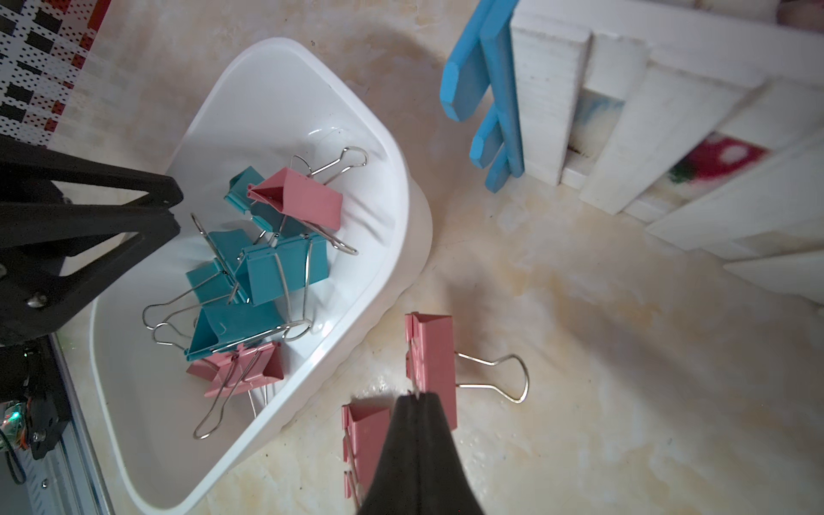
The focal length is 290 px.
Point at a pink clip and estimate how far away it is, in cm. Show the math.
Pixel: (307, 201)
Edges: (264, 180), (340, 216)
Size in the image = √((340 − 264)² + (216 − 180)²) = 84 px
Real size ≈ 5.1 cm
Depth = focal length × real size / size in the image = 290 × 5.1 / 84 = 17.6 cm
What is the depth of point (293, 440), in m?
0.208
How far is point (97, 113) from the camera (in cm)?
39.2
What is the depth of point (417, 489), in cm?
6.1
